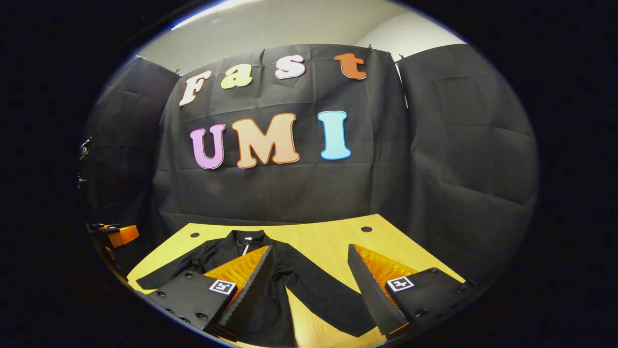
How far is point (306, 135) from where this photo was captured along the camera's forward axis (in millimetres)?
783

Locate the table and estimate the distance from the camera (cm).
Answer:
[318,237], 61.3 cm

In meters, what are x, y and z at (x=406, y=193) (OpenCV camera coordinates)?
(0.600, 0.027, 0.818)

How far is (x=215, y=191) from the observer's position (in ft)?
2.797

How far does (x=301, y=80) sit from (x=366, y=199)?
0.851m

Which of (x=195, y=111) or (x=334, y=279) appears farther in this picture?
(x=195, y=111)

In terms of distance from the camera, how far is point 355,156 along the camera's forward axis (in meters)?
0.787

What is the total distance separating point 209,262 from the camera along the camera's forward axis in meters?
0.416

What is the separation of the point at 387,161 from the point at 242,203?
0.860m

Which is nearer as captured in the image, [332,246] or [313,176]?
[332,246]

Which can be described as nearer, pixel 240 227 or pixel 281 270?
pixel 281 270

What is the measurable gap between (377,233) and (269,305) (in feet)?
1.668

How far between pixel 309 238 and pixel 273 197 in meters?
0.360

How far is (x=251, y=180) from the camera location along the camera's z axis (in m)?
0.841

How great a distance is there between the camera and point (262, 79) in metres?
0.717

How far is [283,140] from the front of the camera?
79.0 centimetres

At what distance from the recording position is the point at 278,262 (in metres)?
0.433

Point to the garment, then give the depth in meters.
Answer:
(277, 295), 0.307 meters

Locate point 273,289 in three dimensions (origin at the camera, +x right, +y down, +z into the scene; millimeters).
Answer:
(-84, 295, 325)
